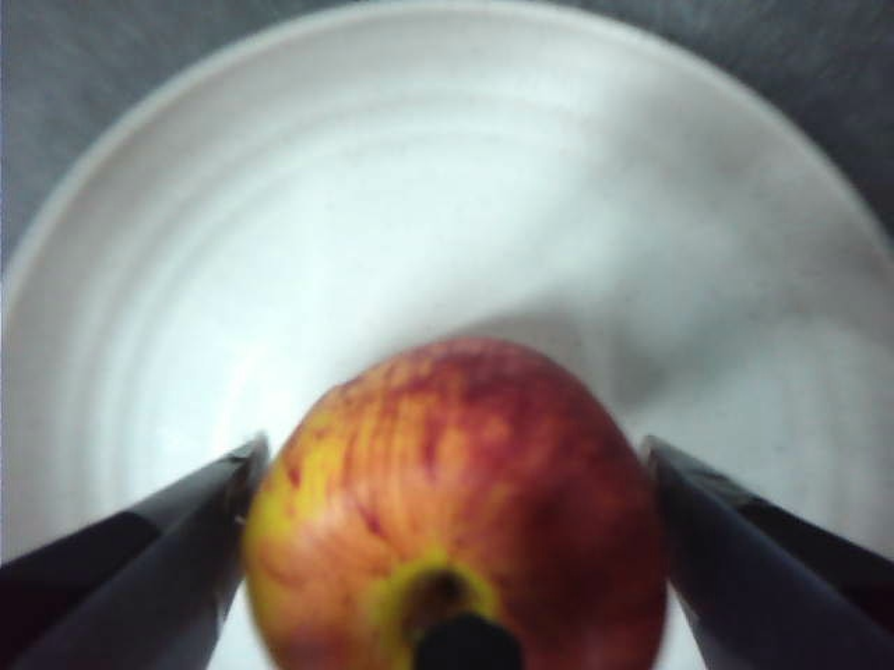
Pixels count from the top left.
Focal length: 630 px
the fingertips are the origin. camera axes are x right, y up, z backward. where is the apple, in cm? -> 0.1, 0.4, 5.3
